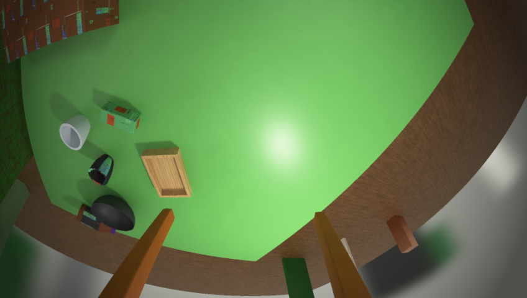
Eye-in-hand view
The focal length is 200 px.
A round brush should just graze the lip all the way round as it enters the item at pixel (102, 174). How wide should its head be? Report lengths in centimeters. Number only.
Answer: 3.8
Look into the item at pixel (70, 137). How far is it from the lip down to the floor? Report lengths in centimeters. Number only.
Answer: 4.1
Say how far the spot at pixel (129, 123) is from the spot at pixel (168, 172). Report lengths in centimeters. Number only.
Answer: 13.2
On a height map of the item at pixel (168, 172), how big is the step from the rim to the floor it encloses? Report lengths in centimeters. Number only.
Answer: 1.3
